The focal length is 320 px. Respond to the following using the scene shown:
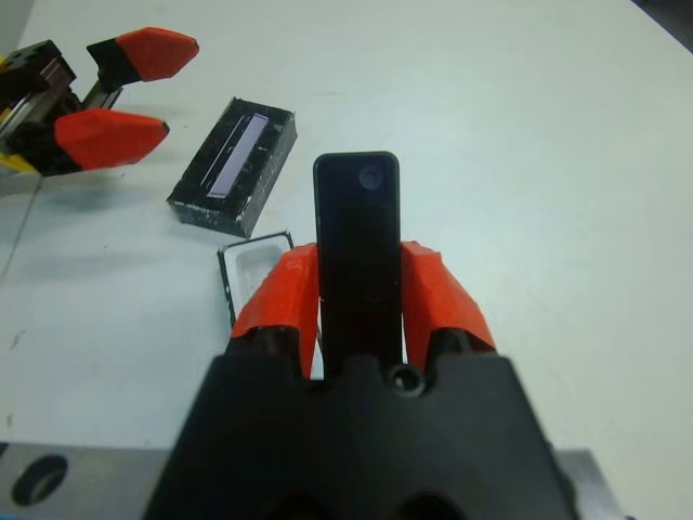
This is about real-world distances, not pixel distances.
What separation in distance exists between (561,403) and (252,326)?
210 mm

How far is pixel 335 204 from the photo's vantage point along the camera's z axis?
11.0 cm

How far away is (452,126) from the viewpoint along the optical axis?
295mm

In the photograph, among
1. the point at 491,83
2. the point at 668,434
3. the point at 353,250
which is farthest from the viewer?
the point at 491,83

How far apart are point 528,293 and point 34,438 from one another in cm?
31.9

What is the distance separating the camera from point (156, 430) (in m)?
0.18

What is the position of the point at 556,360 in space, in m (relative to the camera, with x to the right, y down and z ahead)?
(0.132, 0.053, 0.214)

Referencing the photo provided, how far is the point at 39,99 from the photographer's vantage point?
0.17 metres

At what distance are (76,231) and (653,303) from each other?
16.78 inches

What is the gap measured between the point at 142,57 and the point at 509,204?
28.4 cm

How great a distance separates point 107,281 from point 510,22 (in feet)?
1.58

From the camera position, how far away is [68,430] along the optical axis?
17.7cm

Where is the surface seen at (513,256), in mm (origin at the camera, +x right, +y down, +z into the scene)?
(118, -19, 244)

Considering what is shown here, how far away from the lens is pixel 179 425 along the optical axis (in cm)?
18.3

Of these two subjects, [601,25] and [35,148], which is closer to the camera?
[35,148]

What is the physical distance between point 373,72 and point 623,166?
0.25m

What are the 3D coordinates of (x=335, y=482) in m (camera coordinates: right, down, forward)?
(-0.003, 0.027, 0.043)

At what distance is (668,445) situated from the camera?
0.647 feet

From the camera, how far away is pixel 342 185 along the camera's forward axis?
108 mm

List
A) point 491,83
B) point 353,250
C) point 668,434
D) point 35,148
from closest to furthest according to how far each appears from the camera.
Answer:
point 353,250, point 35,148, point 668,434, point 491,83

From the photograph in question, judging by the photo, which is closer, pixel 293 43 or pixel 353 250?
pixel 353 250

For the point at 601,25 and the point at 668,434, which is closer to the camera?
the point at 668,434

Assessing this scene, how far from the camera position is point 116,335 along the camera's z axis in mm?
202
